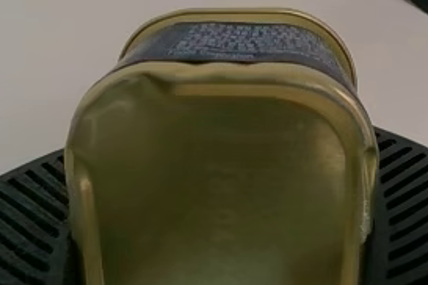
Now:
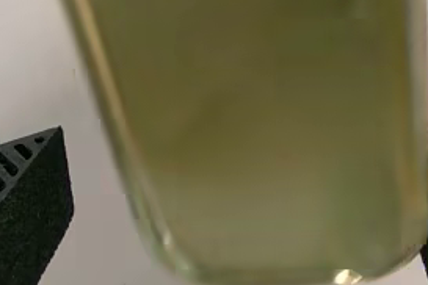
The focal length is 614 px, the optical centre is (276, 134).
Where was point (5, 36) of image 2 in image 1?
out of view
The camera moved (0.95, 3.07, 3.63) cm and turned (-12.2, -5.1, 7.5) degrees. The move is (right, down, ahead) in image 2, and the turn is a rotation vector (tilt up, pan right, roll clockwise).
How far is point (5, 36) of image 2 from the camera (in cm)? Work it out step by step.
In image 1: out of view, so can't triangulate
Estimated depth: about 29.2 cm
